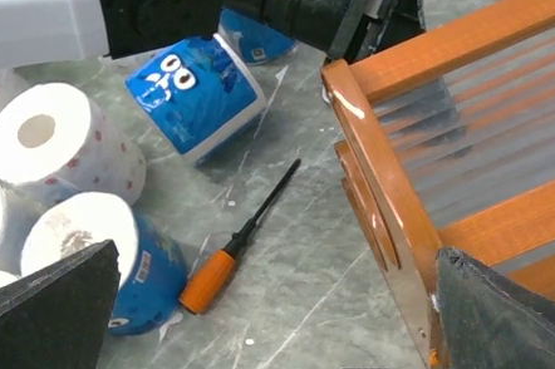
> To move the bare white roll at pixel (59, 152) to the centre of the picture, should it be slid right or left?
Right.
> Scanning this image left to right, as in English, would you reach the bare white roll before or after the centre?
Before.
